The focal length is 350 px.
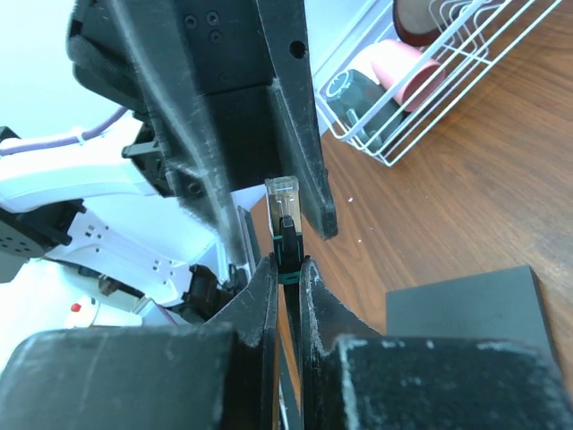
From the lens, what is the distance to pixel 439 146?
51.6 centimetres

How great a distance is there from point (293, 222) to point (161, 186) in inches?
8.64

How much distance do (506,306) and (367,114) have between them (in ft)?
0.95

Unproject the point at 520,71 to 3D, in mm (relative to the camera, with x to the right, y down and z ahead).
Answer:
(308, -203, 472)

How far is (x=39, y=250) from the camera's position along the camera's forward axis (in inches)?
15.68

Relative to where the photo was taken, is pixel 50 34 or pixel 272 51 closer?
pixel 272 51

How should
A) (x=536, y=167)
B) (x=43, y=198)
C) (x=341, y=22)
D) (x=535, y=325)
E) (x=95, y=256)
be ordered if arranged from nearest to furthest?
(x=535, y=325) → (x=43, y=198) → (x=536, y=167) → (x=95, y=256) → (x=341, y=22)

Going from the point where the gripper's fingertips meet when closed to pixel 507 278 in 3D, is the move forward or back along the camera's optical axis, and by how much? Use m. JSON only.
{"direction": "forward", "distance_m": 0.194}

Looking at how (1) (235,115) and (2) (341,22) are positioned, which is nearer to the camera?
(1) (235,115)

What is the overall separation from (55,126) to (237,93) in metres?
0.65

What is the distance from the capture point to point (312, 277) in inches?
4.54

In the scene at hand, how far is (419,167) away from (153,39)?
1.501ft

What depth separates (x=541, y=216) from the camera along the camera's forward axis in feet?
1.22

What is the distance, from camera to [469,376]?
0.102 feet

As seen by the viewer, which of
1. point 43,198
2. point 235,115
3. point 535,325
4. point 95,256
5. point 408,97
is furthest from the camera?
point 408,97

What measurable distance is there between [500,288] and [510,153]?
18.3 centimetres

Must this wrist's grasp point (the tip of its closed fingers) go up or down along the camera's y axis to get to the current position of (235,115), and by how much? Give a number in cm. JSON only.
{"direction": "up", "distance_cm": 6.9}

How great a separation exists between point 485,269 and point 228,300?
0.43 m

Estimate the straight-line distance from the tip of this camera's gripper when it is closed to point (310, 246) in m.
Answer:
0.47

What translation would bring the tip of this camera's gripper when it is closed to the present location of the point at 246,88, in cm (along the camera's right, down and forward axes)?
(-2.1, -8.1, 1.8)

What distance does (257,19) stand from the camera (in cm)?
15.7

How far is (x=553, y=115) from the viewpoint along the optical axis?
0.41 m

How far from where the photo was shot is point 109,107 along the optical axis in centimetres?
65.6

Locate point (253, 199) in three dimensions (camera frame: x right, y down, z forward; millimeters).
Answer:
(-96, -51, 852)

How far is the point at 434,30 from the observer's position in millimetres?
567

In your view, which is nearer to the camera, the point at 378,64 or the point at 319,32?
the point at 378,64

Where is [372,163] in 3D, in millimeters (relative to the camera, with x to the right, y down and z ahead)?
(134, -98, 605)
